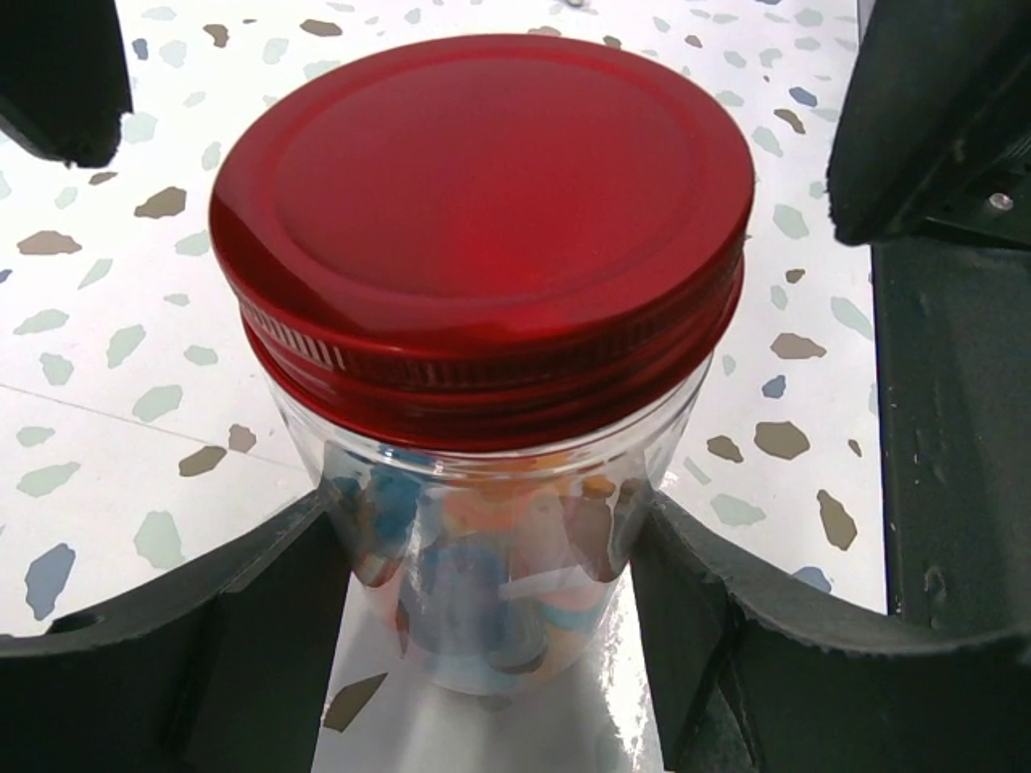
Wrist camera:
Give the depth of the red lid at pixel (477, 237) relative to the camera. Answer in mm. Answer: 64 mm
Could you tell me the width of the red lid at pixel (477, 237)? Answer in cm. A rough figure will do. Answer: 5 cm
